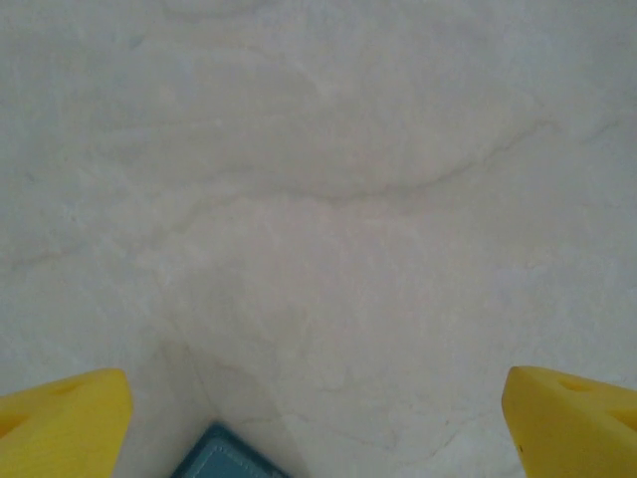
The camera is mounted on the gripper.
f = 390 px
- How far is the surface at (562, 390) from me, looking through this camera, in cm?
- 7.5cm.
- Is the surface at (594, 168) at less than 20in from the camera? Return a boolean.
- True
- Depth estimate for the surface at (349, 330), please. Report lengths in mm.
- 217mm.
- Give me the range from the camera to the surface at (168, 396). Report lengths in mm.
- 190mm.
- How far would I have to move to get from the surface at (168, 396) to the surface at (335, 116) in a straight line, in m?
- 0.176m.
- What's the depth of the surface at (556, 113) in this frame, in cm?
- 27.1cm.
